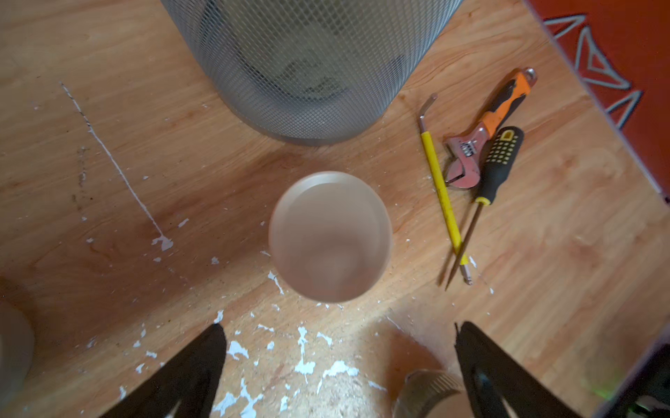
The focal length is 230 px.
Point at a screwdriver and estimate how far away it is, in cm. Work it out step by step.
Location: (508, 140)
Opposite edges: (445, 290), (514, 126)
Size in pixels = √((514 - 445)² + (290 - 126)²) = 178 px
Real size ≈ 19.0 cm
Distance = focal length × real size / size in pixels = 230 × 19.0 / 178 = 24.6 cm
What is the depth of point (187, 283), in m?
0.202
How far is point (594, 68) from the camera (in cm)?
38.7
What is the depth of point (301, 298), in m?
0.215
